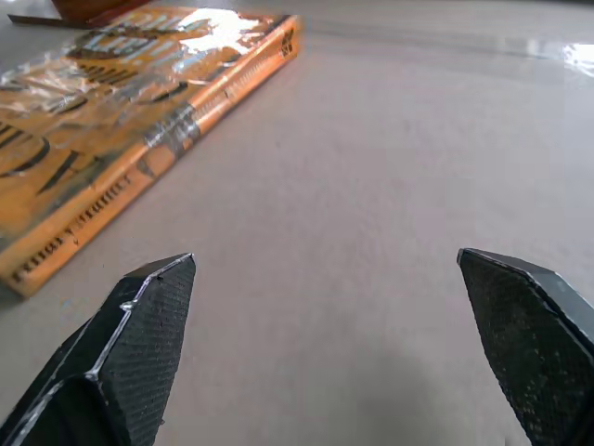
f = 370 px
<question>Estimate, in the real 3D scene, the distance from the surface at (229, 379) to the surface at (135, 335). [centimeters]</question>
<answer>5.4 cm.</answer>
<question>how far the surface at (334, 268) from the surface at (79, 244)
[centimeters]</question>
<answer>11.1 cm.</answer>
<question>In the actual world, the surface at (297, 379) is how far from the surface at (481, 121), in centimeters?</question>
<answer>15.9 cm.</answer>
